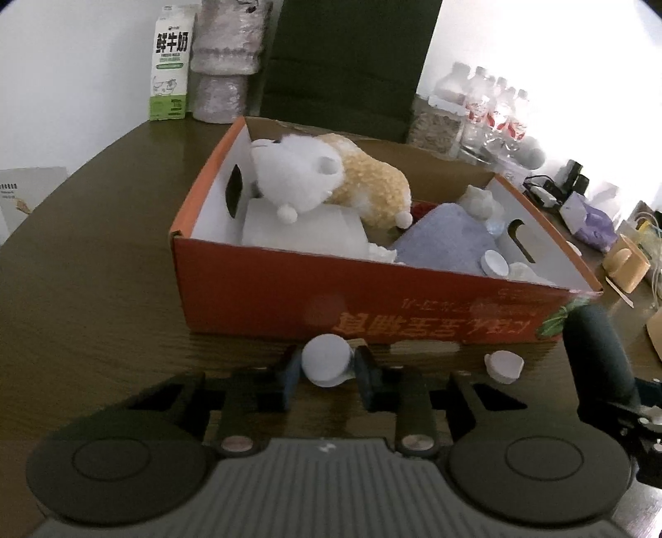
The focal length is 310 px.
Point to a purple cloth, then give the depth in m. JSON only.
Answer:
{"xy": [447, 240], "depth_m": 0.255}

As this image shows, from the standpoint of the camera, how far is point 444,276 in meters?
0.154

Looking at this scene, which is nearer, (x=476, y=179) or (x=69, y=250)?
(x=69, y=250)

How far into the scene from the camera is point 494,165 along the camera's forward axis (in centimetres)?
52.4

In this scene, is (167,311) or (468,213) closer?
(167,311)

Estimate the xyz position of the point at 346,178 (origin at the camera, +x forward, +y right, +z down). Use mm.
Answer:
(226, 14, -74)

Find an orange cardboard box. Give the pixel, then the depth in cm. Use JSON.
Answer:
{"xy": [331, 289], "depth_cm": 15.4}

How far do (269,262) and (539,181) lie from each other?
2.686 feet

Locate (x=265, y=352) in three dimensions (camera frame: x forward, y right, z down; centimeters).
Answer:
(18.0, -3.8, 4.5)

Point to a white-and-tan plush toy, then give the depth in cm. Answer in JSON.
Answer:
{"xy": [331, 177], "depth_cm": 19.1}

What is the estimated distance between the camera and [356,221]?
0.223 metres

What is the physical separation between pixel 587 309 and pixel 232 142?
29.8 cm

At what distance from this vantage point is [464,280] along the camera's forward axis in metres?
0.158

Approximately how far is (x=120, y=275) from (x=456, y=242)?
0.920ft

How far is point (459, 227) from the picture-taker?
0.274m

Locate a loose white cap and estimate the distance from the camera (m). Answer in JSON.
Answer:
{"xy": [502, 366], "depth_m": 0.190}

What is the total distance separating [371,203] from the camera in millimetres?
230

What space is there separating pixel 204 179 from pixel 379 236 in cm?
17.8

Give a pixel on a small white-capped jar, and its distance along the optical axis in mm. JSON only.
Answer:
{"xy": [325, 353], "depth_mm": 162}

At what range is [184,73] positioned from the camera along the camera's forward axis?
42.4 cm

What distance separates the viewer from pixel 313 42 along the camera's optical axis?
0.396m

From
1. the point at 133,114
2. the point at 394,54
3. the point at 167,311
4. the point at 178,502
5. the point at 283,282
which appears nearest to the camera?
the point at 178,502
